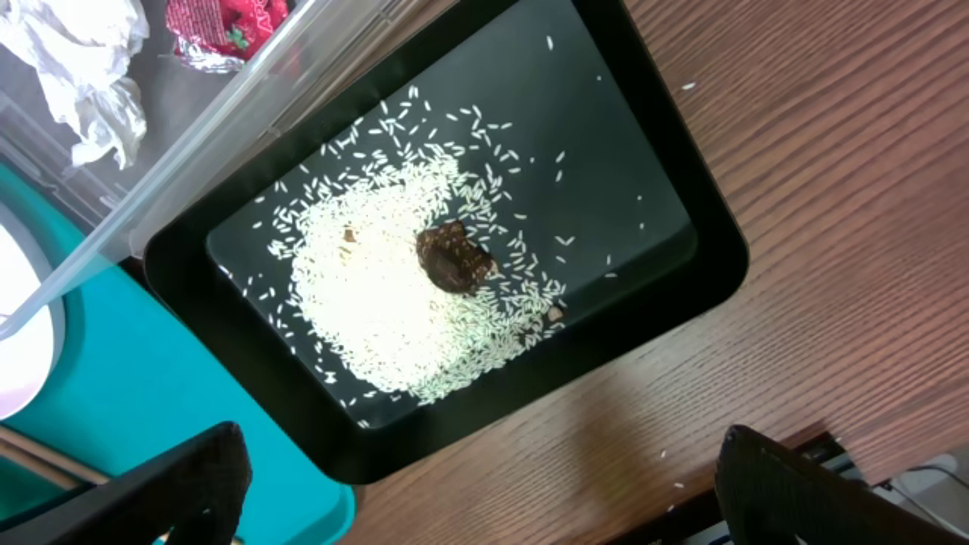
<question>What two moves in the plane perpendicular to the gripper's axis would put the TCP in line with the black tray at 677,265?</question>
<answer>Shift 11.1 centimeters to the right and 4.2 centimeters down.</answer>
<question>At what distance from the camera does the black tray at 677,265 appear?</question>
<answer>28.0 centimeters or so.</answer>
